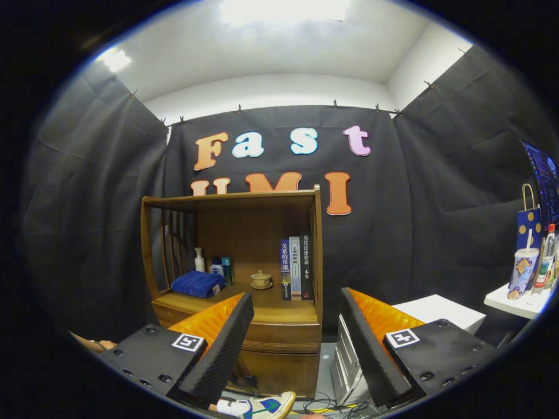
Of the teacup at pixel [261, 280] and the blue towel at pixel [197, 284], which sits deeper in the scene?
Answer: The teacup is the more distant one.
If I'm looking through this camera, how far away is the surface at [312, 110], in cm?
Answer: Approximately 127.1 centimeters.
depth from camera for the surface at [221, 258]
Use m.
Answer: Roughly 0.852 meters from the viewpoint.
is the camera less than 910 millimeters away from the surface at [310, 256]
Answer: Yes
